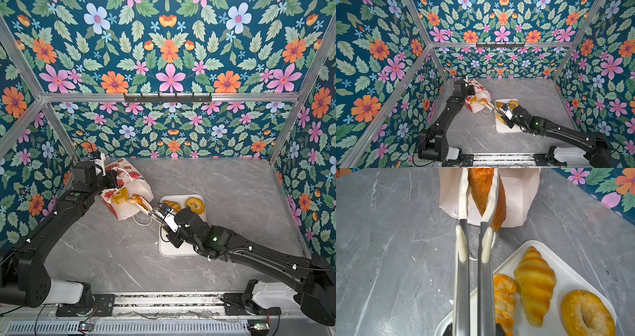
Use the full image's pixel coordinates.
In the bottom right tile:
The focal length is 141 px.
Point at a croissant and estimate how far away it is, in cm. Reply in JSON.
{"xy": [534, 281], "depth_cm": 26.0}
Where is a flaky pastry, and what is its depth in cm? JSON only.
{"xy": [504, 299], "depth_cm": 24.1}
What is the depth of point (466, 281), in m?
0.077
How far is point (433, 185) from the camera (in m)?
0.426
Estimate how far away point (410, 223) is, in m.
0.359
